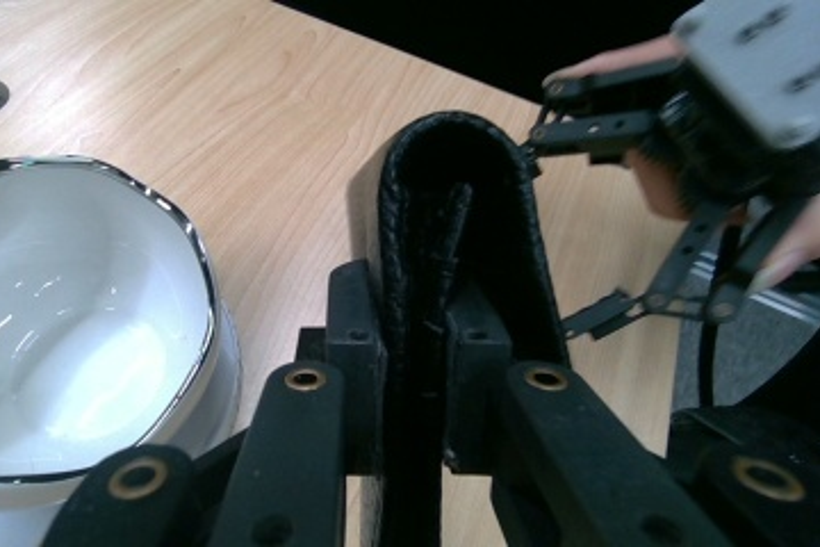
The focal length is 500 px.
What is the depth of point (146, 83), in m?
0.387
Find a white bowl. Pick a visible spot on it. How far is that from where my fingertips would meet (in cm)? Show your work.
Where the fingertips would meet: pixel (388, 306), depth ≈ 11.4 cm
White bowl: pixel (53, 349), depth ≈ 24.3 cm
Forward = object depth - fingertip depth = 24.3 - 11.4 = 12.9 cm
Right of the fingertips ≈ -15.4 cm
Down from the fingertips ≈ 3.0 cm
Distance = sqrt(forward^2 + right^2 + down^2) = sqrt(12.9^2 + (-15.4)^2 + 3.0^2) = 20.3 cm
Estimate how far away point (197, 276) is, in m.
0.215
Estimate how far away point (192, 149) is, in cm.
35.4
